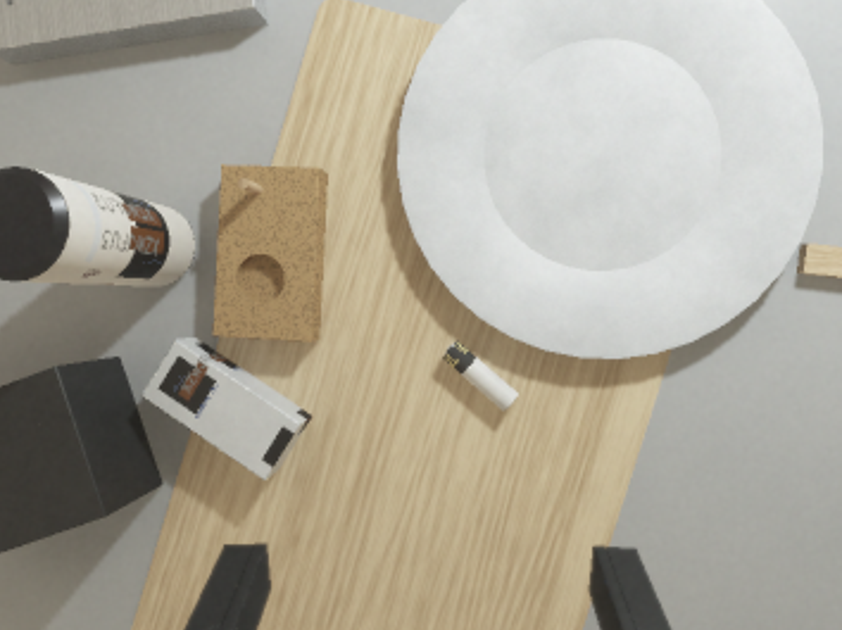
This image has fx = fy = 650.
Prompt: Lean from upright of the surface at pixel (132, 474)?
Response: 0 deg

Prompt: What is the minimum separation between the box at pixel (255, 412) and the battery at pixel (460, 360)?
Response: 9.2 centimeters

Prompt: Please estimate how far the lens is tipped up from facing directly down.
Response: 7 deg

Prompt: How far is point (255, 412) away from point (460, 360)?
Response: 12.8 centimeters

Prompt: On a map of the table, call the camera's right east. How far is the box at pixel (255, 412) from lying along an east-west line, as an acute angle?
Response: 33 deg

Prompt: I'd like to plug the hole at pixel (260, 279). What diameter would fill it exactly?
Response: 3.1 centimeters

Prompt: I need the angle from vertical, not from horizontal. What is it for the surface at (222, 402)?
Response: 90 deg

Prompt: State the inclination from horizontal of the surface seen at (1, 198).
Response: 0 deg

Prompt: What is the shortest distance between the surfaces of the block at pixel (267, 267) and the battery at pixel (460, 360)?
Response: 8.0 centimeters

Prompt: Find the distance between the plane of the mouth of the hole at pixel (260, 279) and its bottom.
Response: 0.9 centimeters

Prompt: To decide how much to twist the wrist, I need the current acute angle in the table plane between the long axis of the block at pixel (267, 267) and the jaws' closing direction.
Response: 87 deg

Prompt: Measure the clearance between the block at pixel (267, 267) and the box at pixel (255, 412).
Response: 1.3 centimeters

